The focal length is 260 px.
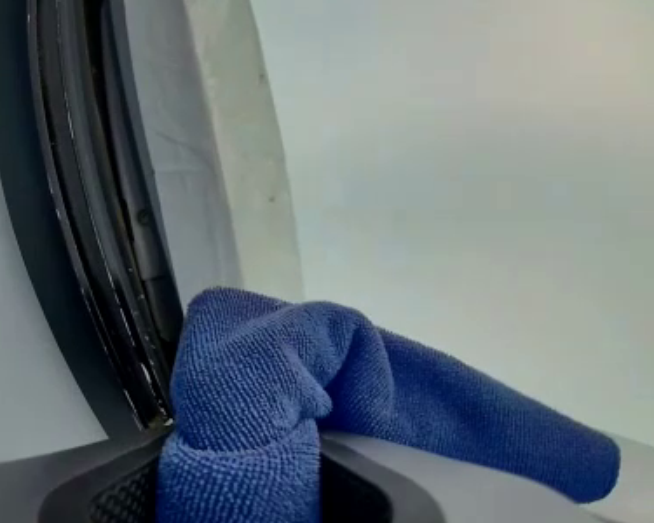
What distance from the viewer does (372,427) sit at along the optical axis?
0.285 ft

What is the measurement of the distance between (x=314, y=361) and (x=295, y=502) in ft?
0.159

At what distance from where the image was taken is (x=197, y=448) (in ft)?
0.191

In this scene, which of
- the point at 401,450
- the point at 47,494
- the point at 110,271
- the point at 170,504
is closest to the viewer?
the point at 47,494

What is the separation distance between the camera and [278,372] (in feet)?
0.268

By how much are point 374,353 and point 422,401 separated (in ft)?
0.104

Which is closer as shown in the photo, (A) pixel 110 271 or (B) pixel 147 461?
(B) pixel 147 461

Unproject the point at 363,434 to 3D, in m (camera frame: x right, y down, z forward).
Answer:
(0.016, 0.061, 0.086)

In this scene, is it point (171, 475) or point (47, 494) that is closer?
point (47, 494)

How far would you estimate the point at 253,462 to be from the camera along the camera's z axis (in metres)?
0.059

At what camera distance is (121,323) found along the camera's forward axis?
140 mm

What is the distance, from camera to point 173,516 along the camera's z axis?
0.046 meters

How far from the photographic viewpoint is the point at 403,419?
0.096 metres

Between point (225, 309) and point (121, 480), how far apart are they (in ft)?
0.227

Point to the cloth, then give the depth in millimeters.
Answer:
(236, 370), 76 millimeters

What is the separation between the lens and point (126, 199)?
5.07 inches

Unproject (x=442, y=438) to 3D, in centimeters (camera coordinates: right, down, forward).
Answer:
(5.3, 7.1, 9.9)

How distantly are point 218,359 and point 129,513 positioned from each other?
5.6cm
